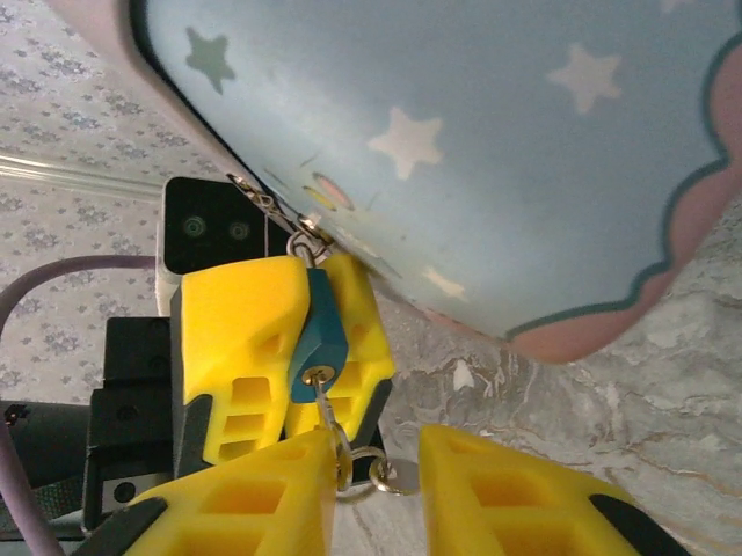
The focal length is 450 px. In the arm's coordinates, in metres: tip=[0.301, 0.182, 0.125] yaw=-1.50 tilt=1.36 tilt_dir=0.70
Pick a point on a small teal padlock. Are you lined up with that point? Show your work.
Small teal padlock: pixel (319, 330)
Going straight down, the gripper lands at: (739, 460)
Gap right in the picture ≈ 0.004 m
Gap up in the picture ≈ 0.023 m
Picture right, in the arm's axes = (cos(yaw), sin(yaw)) = (cos(-1.50), sin(-1.50)) = (0.071, -0.997)
Picture up, in the arm's axes = (-sin(yaw), cos(yaw)) = (0.997, 0.071)
Move = gap right × picture right + gap up × picture up = 0.004 × (0.071, -0.997) + 0.023 × (0.997, 0.071) = (0.023, -0.002) m
New position = tip + move = (0.301, 0.182) + (0.023, -0.002) = (0.324, 0.180) m
Length of the move = √(0.023² + (-0.002)²) = 0.023 m
Lined up (within 0.02 m)? 0.023 ≥ 0.02, so no
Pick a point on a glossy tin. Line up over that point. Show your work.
Glossy tin: pixel (487, 152)
Going straight down, the gripper lands at: (739, 460)
Gap right in the picture ≈ 0.065 m (measured in the arm's xy plane; from this camera angle, the point appears left of the landing spot)
Gap up in the picture ≈ 0.020 m
Picture right, in the arm's axes = (cos(yaw), sin(yaw)) = (cos(-1.50), sin(-1.50)) = (0.071, -0.997)
Picture up, in the arm's axes = (-sin(yaw), cos(yaw)) = (0.997, 0.071)
Move = gap right × picture right + gap up × picture up = 0.065 × (0.071, -0.997) + 0.020 × (0.997, 0.071) = (0.025, -0.063) m
New position = tip + move = (0.301, 0.182) + (0.025, -0.063) = (0.326, 0.119) m
Length of the move = √(0.025² + (-0.063)²) = 0.068 m
Lined up before moving (within 0.02 m)? 0.068 ≥ 0.02, so no
